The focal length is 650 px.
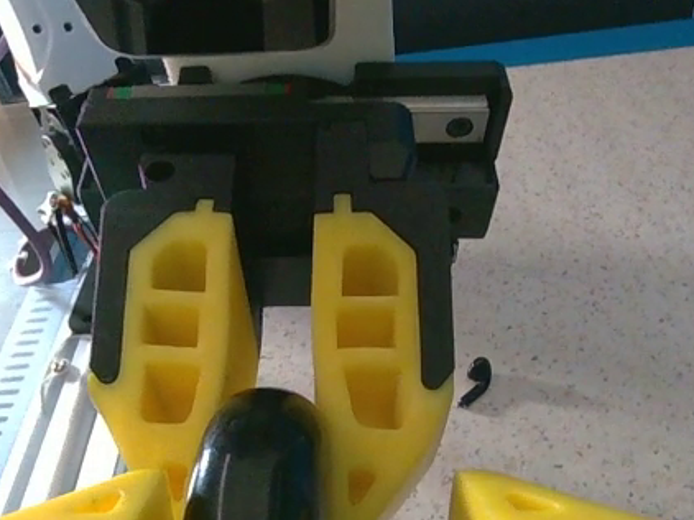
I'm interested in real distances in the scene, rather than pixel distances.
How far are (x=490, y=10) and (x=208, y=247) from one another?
27.36 inches

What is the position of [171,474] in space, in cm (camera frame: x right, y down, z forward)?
(-3.0, 3.6, 10.7)

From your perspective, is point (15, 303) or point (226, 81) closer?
point (226, 81)

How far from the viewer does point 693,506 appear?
1.071ft

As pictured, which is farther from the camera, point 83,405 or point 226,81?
point 83,405

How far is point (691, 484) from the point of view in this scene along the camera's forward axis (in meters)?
0.334

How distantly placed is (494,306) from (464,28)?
42.7 centimetres

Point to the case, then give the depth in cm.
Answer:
(250, 519), 8.2 cm

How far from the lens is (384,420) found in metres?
0.117

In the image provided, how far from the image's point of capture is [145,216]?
0.403 feet

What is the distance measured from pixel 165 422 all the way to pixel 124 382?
11mm

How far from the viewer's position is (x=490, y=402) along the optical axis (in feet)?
1.251

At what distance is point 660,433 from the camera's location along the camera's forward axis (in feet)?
1.171

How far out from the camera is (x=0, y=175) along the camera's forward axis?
24.53 inches

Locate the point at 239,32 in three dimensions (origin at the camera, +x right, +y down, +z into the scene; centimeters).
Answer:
(-1.8, -3.8, 10.7)

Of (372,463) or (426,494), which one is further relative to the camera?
(426,494)

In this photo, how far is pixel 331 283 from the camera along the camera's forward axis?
11.8 centimetres

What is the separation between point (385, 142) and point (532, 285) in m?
0.341
